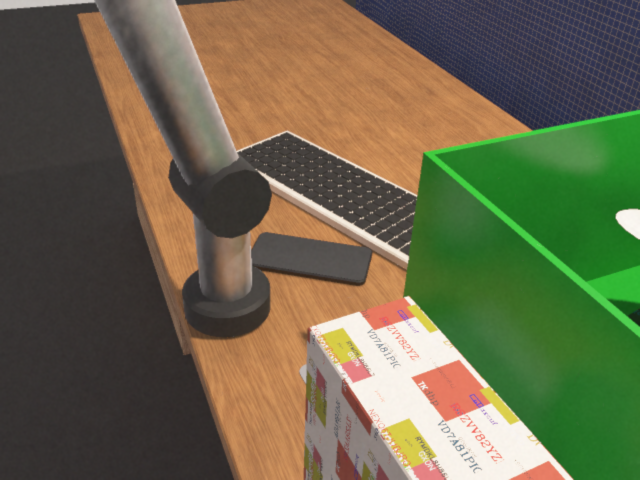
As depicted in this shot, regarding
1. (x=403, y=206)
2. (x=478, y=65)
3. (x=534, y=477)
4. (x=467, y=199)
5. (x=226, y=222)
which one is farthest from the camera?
(x=478, y=65)

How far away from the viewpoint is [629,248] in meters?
0.77

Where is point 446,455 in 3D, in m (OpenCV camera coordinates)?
(0.045, 0.077, 0.233)

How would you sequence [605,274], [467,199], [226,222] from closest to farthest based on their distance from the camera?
[467,199]
[226,222]
[605,274]

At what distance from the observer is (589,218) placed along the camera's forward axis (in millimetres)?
704

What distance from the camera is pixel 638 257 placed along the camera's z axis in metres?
0.79

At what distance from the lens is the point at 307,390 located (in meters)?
0.31

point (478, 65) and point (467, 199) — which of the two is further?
point (478, 65)

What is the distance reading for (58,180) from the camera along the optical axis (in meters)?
2.54

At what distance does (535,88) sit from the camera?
47.17 inches

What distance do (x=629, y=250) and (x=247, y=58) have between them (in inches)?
33.89

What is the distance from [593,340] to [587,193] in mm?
301

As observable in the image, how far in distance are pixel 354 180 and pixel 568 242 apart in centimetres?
31.8

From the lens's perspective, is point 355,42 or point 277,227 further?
point 355,42

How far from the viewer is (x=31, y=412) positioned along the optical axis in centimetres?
163.5

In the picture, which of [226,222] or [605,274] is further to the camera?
[605,274]

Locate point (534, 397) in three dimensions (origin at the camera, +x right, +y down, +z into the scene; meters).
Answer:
(0.162, 0.119, 0.491)

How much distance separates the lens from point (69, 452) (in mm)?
1544

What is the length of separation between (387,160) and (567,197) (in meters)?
0.38

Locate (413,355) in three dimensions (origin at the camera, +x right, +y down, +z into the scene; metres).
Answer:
(0.039, 0.048, 0.272)

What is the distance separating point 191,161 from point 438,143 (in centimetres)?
58.3

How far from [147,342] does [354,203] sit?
45.78 inches

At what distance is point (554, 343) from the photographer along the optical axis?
17.93 inches
